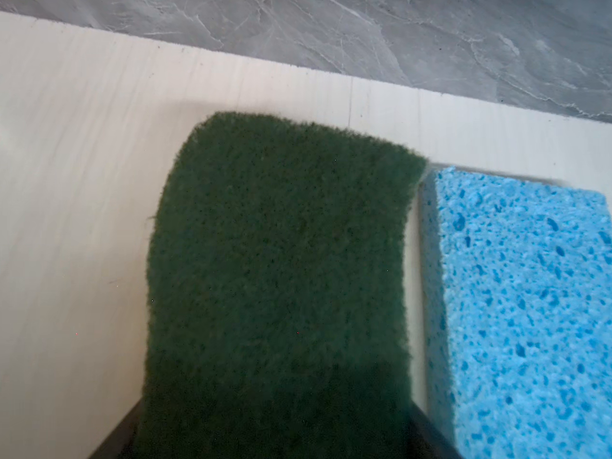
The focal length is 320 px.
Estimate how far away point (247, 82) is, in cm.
16.0
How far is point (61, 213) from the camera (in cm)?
12.9
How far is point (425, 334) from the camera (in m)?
0.12
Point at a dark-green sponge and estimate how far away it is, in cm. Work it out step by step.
Location: (297, 269)
Endpoints: (151, 312), (404, 319)
Size in the image = √((404 − 151)² + (319 − 312)²) = 253 px
Actual size ≈ 6.2 cm
Distance = focal length × actual size / size in the image = 320 × 6.2 / 253 = 7.8 cm
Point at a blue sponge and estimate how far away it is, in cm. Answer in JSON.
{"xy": [546, 405], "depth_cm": 10.6}
